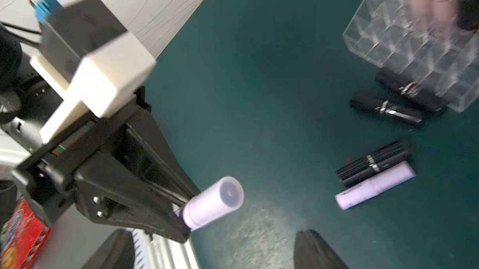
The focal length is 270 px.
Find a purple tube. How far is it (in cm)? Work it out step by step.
Location: (222, 198)
Edge pixels: (204, 191), (221, 216)
Apparent span = sqrt((221 - 204)**2 + (216 - 191)**2) = 30 px
True span ~ 1.7 cm
Distance = focal length * true span / apparent span = 270 * 1.7 / 30 = 15.3 cm
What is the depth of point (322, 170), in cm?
34.7
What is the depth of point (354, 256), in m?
0.29
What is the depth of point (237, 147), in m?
0.44
